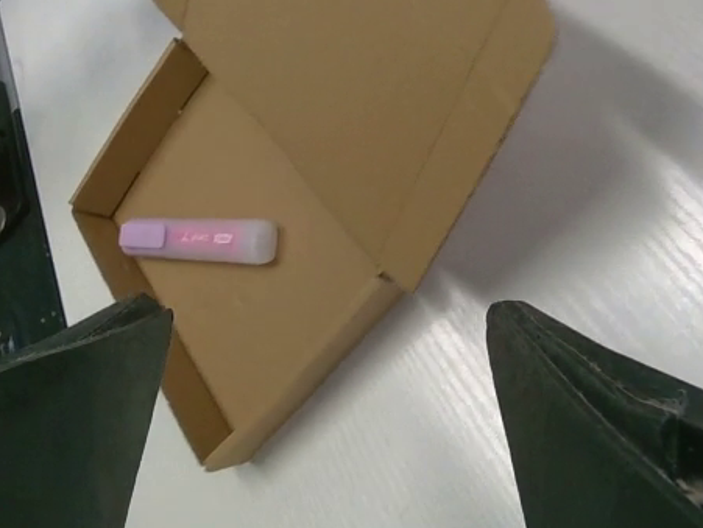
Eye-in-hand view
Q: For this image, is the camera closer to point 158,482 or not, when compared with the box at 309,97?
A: No.
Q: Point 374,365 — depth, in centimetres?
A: It's roughly 28.7 centimetres from the lens.
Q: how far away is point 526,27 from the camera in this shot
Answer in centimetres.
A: Looks like 18.0 centimetres.
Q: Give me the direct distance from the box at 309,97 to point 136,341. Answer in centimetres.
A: Estimated: 16.7 centimetres.
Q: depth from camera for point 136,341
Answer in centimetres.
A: Point 136,341 sits about 12.7 centimetres away.
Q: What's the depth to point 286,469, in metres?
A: Around 0.304 metres.
